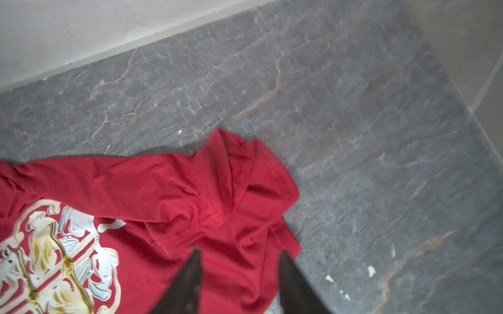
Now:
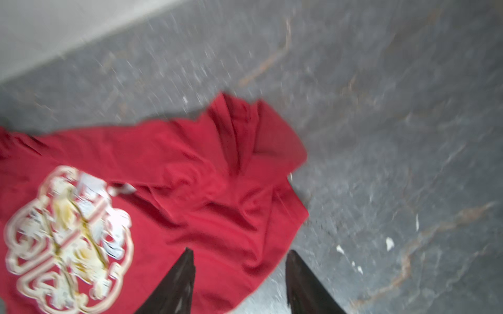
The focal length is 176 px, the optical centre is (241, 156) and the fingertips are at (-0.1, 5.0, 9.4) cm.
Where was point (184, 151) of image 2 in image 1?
[182, 186]
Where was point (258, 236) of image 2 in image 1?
[255, 273]
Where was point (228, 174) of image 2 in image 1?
[225, 210]
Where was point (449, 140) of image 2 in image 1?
[415, 176]
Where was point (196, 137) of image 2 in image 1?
[193, 172]
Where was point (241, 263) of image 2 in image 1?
[238, 301]
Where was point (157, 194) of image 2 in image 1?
[153, 231]
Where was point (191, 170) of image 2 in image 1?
[189, 206]
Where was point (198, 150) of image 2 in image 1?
[195, 185]
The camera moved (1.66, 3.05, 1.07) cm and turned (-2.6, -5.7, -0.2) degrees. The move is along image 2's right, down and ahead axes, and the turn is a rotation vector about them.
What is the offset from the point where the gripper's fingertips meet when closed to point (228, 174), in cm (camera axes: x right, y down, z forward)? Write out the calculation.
Match in image 1: (225, 210)
Lens distortion: small, but non-square pixels can throw off triangulation
Depth by eye ~ 20.8 cm
Right of the camera = (x - centre x) * depth / focal length = (228 - 241) * 20.8 / 176 = -1.5 cm
Down from the camera = (y - centre y) * depth / focal length = (174 - 156) * 20.8 / 176 = 2.1 cm
From the fingertips = (right, down, depth) - fingertips = (-1.5, 2.1, 20.8) - (-0.1, 5.0, 9.4) = (-1.4, -2.9, 11.4) cm
If I closed now, would that point be between the fingertips? no
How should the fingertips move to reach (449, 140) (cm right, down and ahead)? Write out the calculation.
Match in image 1: (415, 176)
Lens distortion: small, but non-square pixels can throw off triangulation
Depth by eye ~ 18.0 cm
Right of the camera = (x - centre x) * depth / focal length = (449 - 241) * 18.0 / 176 = 21.3 cm
Down from the camera = (y - centre y) * depth / focal length = (140 - 156) * 18.0 / 176 = -1.6 cm
From the fingertips = (right, down, depth) - fingertips = (21.3, -1.6, 18.0) - (-0.1, 5.0, 9.4) = (21.4, -6.6, 8.6) cm
If I closed now, would that point be between the fingertips? no
